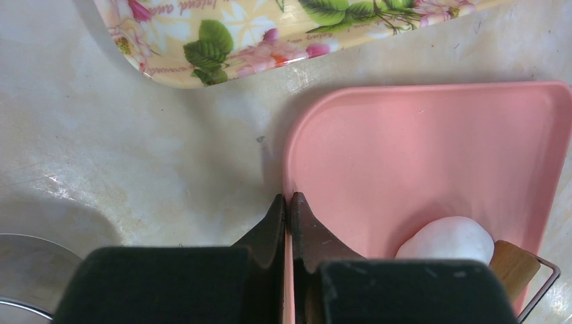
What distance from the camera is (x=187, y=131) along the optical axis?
126 millimetres

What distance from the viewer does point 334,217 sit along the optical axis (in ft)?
0.55

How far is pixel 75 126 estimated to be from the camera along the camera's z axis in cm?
11.1

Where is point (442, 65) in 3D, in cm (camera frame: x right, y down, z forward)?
(8.8, -5.6, 16.8)

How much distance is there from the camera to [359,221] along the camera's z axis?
0.17m

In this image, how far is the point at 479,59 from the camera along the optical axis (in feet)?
0.58

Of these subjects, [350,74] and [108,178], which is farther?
[350,74]

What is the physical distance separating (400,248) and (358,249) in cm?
3.1

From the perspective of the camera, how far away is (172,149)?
0.415 ft

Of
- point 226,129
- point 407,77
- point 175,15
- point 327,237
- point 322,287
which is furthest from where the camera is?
point 407,77

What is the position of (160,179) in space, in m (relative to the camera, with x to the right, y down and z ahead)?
(-0.057, 0.008, 0.128)

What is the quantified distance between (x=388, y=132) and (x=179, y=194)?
114 millimetres

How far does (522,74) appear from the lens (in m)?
0.20

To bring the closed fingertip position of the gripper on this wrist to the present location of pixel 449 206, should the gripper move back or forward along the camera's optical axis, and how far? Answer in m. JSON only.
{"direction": "forward", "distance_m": 0.049}

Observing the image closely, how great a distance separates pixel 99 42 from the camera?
0.11m

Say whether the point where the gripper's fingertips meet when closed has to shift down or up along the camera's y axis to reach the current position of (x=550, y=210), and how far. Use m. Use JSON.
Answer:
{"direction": "down", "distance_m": 0.020}

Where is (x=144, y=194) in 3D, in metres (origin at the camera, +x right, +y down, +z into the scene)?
(-0.064, 0.014, 0.127)

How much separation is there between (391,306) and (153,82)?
119 mm

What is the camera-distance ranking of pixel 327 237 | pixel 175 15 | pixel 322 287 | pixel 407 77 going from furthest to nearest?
pixel 407 77
pixel 175 15
pixel 327 237
pixel 322 287

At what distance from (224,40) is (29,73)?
7.0 centimetres

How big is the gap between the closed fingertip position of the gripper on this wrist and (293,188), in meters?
0.006

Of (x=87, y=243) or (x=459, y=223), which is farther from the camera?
(x=459, y=223)

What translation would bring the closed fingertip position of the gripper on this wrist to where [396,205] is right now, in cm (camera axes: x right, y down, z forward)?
(6.5, 0.8, 3.1)

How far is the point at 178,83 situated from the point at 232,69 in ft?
0.07

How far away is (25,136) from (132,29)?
2.22 inches

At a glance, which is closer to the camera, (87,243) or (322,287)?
(322,287)

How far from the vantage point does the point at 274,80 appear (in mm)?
134
